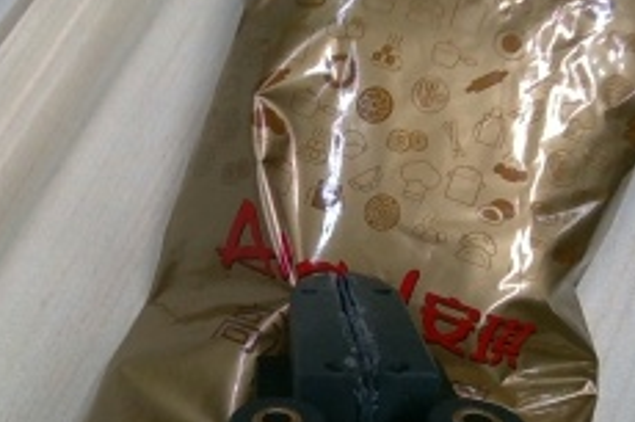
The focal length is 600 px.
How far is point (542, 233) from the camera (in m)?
0.09
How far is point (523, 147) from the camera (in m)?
0.10
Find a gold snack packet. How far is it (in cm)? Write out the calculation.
Position in the image: (443, 86)
Edges: (190, 163), (574, 287)
Apparent size = sqrt((574 - 190)**2 + (287 - 163)**2) = 404 px
True size ~ 6.6 cm
Depth = focal length * true size / apparent size = 600 * 6.6 / 404 = 9.8 cm
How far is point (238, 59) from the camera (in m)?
0.10
